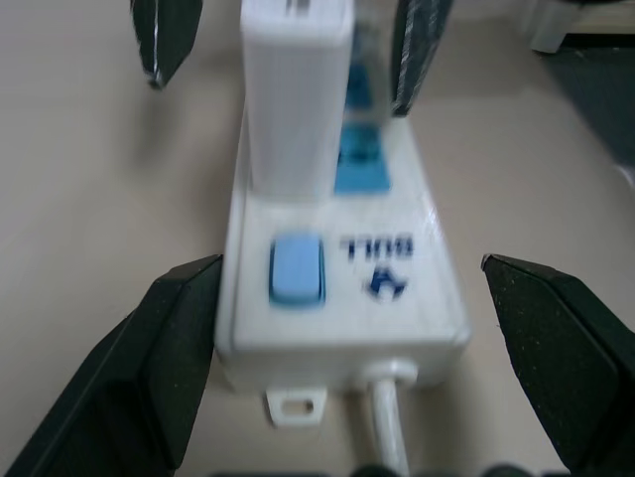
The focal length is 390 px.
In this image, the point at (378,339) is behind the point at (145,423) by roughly twenty-three millimetres.
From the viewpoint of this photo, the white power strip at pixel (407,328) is eighty-nine millimetres away.
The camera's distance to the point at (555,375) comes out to seventy-three millimetres.
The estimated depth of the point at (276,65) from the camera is eighty millimetres.
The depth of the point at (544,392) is seventy-six millimetres.
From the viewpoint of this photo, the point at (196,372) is eighty-five millimetres away.
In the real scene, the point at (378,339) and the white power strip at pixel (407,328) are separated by seven millimetres, point to point.
